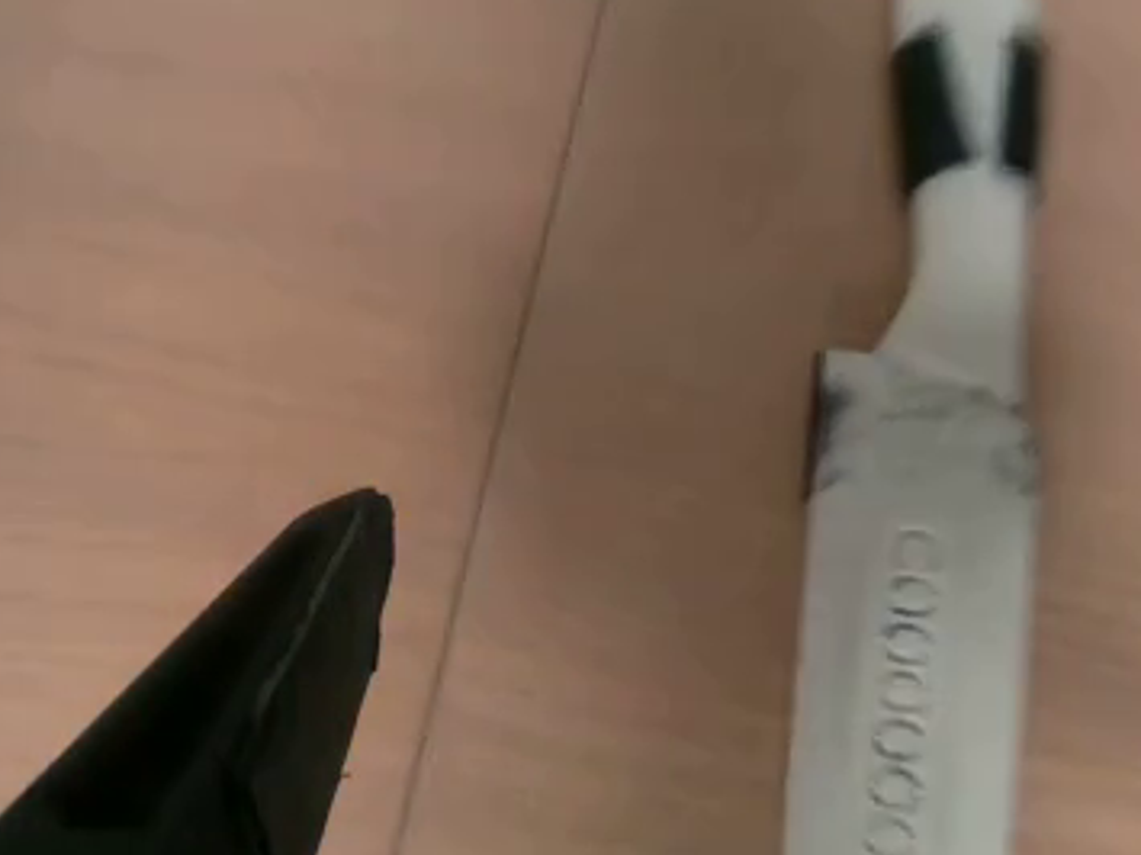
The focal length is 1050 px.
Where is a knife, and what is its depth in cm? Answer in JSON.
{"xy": [930, 766], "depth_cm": 19.6}
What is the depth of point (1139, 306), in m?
0.23
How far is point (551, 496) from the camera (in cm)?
22.2
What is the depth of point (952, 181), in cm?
21.7
